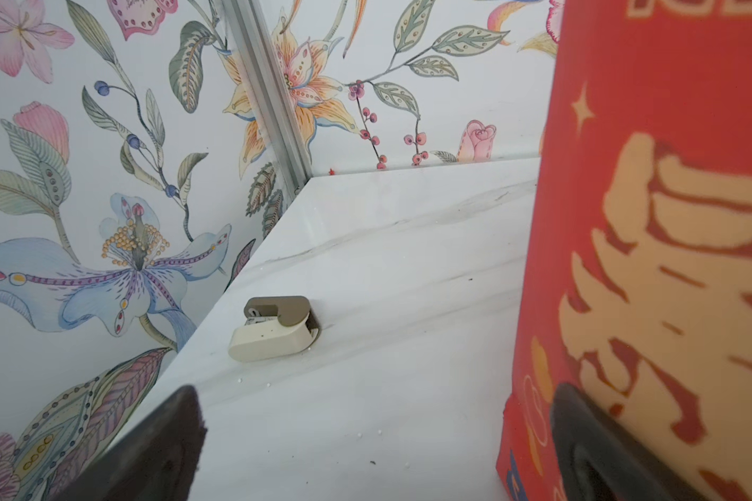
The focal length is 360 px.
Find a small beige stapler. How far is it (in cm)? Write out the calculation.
Pixel: (281, 330)
Endpoints: (233, 333), (315, 318)
Size in the image = sqrt((315 - 233)**2 + (333 - 318)**2) = 83 px
True size ~ 6.4 cm
Depth = focal length * true size / size in the image = 360 * 6.4 / 83 = 27.8 cm
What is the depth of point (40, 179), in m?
0.268
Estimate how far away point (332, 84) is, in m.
0.509
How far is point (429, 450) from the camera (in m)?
0.198
